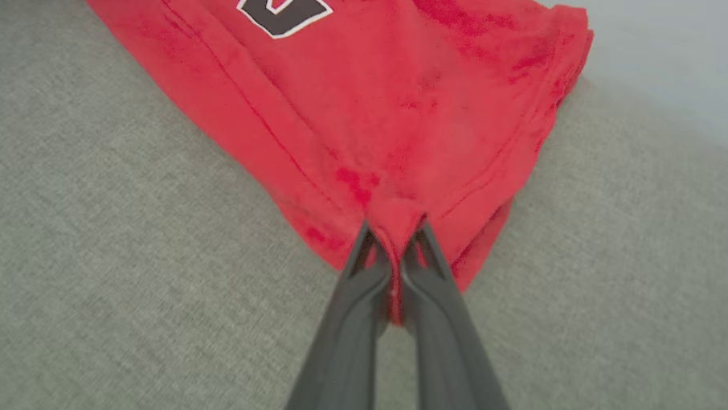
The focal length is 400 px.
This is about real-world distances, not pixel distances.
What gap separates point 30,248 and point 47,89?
0.08m

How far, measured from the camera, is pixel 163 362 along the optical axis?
5.60 inches

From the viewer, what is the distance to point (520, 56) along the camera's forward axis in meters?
0.22

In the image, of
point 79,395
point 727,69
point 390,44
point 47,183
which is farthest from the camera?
point 727,69

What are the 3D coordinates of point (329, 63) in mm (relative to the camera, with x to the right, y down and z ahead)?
(-17, -72, 200)

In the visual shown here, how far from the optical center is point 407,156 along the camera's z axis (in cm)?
17.4

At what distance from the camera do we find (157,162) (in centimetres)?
17.5

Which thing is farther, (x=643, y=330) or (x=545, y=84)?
(x=545, y=84)

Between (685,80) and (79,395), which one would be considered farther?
(685,80)

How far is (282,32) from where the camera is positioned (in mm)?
210

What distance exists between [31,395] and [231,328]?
66 millimetres

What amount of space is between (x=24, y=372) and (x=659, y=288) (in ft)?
0.85

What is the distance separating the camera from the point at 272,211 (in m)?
0.17

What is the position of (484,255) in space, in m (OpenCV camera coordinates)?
(0.052, 0.021, 0.168)

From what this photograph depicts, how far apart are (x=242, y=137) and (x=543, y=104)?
0.15m

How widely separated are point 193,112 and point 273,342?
0.355 ft

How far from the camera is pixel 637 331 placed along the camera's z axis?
0.548 feet

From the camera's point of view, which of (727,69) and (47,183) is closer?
(47,183)

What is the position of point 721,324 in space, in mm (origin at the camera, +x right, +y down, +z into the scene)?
(170, 57, 175)

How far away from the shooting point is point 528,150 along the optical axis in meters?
0.18

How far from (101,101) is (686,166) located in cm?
32.2

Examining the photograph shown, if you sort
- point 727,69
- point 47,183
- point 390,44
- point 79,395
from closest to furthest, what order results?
point 79,395 → point 47,183 → point 390,44 → point 727,69

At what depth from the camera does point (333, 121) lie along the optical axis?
183 mm
